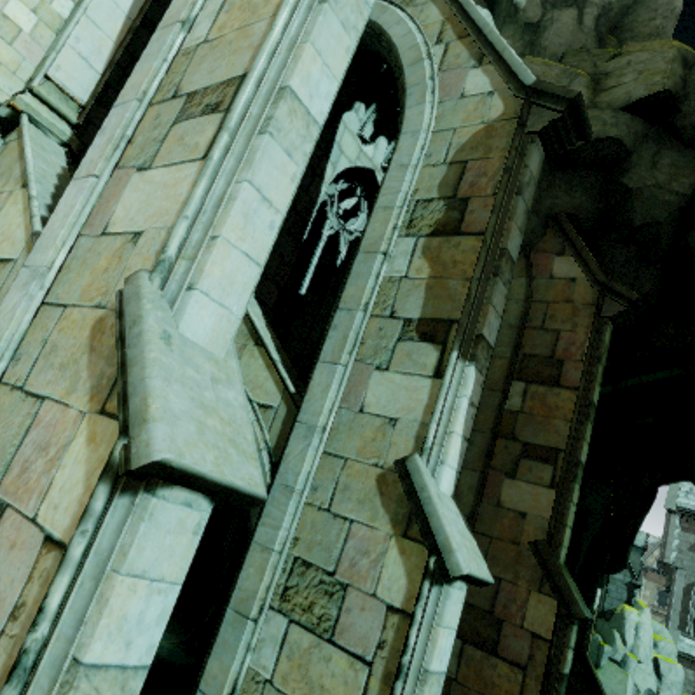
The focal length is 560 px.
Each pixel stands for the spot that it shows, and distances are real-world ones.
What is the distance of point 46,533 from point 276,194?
8.62ft

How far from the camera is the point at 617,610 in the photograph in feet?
132

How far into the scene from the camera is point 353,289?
8338 mm

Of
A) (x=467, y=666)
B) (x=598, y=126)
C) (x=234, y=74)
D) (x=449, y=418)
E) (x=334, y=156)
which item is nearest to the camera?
(x=234, y=74)

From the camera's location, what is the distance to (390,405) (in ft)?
23.9

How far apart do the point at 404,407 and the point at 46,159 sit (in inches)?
213

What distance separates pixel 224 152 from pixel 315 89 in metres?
0.96

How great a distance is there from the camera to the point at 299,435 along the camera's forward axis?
7.72 m

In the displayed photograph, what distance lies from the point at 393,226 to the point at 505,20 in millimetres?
12236

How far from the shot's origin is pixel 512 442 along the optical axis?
40.5 feet

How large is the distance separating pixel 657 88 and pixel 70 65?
41.6 feet

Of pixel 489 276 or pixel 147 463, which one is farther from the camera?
pixel 489 276

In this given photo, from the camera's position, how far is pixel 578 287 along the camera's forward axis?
13027mm

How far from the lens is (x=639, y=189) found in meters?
13.5

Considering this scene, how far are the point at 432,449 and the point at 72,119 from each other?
6.71 metres

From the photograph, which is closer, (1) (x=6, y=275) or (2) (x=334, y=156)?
(1) (x=6, y=275)

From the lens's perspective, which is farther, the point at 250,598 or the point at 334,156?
the point at 334,156

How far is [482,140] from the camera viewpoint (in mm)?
8380

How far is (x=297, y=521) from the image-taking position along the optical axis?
723 cm

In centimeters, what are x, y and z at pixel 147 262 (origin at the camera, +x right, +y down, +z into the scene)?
(-138, -58, 370)

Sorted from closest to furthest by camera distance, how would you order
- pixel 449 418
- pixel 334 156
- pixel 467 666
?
1. pixel 449 418
2. pixel 467 666
3. pixel 334 156

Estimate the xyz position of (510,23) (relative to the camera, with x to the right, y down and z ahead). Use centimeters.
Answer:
(479, -967, 1670)

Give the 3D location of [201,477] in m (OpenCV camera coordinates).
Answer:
(-0.78, 0.68, 2.91)
